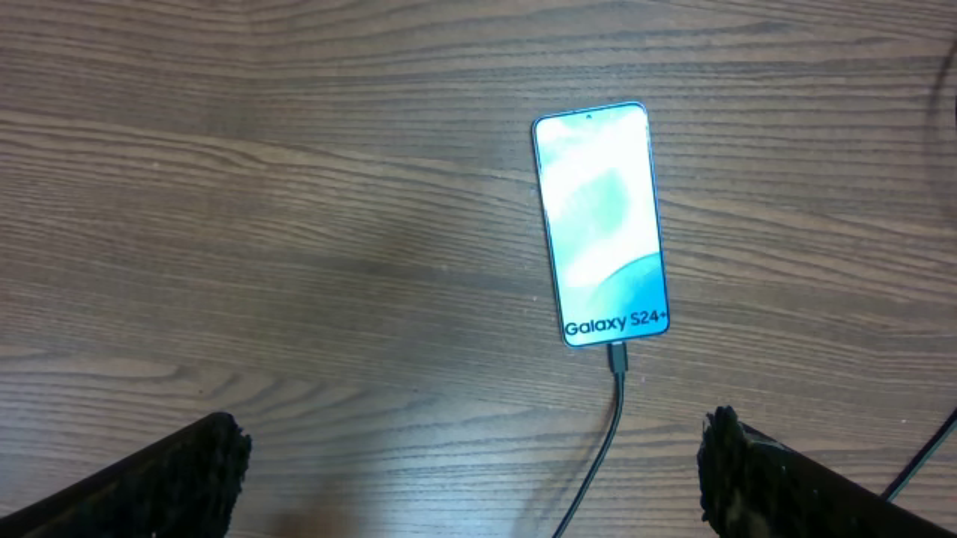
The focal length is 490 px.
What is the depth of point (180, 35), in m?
0.317
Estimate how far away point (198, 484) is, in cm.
8.2
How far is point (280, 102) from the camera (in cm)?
32.2
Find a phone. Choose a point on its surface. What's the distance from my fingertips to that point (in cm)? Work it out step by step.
Where the fingertips would meet: pixel (475, 441), depth ≈ 9.5 cm
Phone: pixel (592, 142), depth ≈ 31.9 cm
Ahead = object depth − fingertip depth = 31.9 − 9.5 = 22.4 cm
Right of the fingertips ≈ 7.5 cm
Down from the fingertips ≈ -11.7 cm
Total distance = √(ahead² + right² + down²) = √(22.4² + 7.5² + (-11.7)²) = 26.4 cm
